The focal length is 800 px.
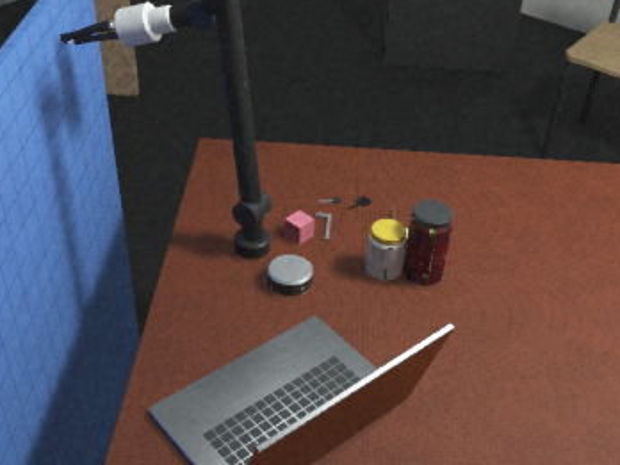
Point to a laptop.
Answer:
(277, 398)

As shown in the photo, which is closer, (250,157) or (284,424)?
(284,424)

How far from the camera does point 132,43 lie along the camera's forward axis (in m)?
1.454

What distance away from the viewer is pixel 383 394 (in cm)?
115.0

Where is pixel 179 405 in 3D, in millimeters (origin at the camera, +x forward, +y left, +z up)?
(1245, 204, -269)

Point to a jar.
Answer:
(428, 243)

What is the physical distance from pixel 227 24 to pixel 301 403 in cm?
61.1

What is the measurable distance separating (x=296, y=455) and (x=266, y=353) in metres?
0.282

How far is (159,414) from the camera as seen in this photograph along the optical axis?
1.230 metres

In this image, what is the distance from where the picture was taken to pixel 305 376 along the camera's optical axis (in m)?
1.300

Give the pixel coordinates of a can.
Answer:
[289,275]

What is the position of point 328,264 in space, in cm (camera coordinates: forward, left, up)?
(154.2, -3.6, -6.2)

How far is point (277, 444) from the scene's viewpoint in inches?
38.23

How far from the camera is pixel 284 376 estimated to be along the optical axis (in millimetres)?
1299

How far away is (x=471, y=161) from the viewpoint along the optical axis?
6.069ft

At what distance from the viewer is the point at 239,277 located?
4.933 feet

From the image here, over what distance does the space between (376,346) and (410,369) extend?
0.237 m

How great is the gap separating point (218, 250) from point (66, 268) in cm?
31.9
